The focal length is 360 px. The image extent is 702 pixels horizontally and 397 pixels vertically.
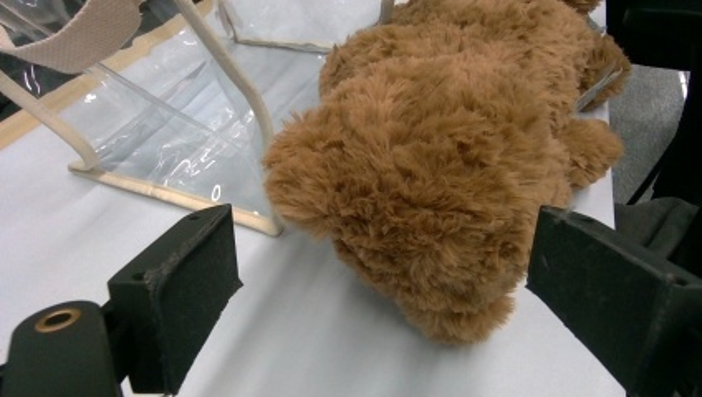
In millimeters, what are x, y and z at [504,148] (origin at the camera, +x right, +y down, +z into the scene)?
(59, -20, 139)

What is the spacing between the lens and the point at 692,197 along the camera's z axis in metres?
0.472

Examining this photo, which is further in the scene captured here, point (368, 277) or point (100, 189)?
point (100, 189)

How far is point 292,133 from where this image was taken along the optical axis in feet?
0.559

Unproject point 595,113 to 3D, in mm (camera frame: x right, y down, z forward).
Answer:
(213, -75, 311)

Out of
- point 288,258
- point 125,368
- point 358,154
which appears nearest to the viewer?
point 125,368

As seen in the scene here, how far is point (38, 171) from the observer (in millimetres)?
309

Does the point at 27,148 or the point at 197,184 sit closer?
the point at 197,184

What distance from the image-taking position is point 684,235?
1.113 ft

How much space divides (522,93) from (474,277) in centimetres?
8.0

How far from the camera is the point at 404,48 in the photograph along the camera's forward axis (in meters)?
0.212

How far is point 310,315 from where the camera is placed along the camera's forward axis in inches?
8.43

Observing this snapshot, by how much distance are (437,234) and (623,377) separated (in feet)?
0.253

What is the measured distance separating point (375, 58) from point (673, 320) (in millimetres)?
195

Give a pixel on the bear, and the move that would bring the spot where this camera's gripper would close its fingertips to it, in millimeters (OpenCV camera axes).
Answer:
(446,181), offset (27, -14, 25)

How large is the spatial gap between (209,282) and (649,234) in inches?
16.85

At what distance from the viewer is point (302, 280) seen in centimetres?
22.9

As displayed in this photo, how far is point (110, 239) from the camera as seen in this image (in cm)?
25.8
